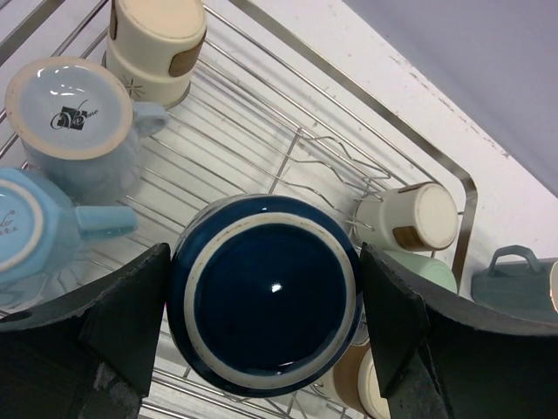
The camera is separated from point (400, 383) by 10.2 centimetres.
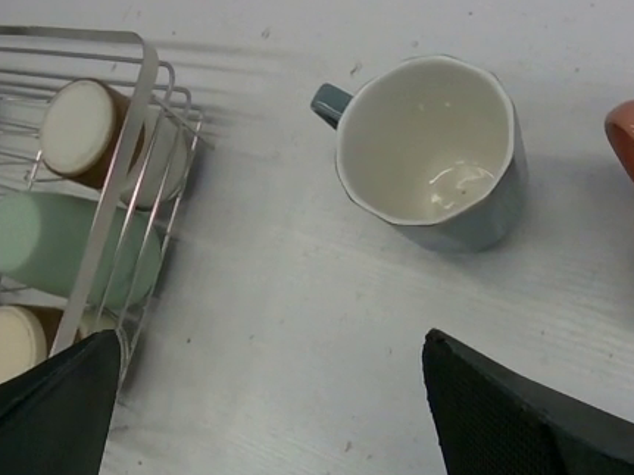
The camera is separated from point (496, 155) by 26.2 centimetres.
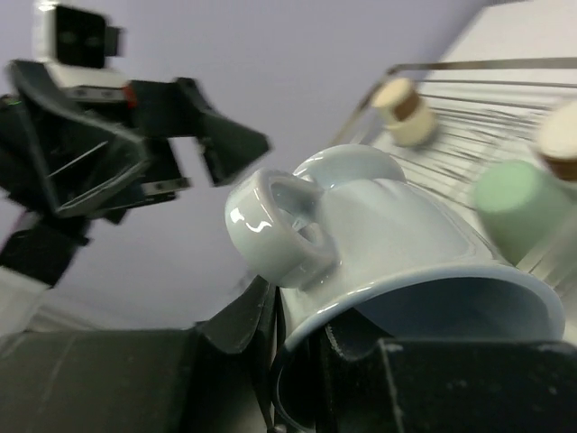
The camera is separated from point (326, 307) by 8.6 centimetres.
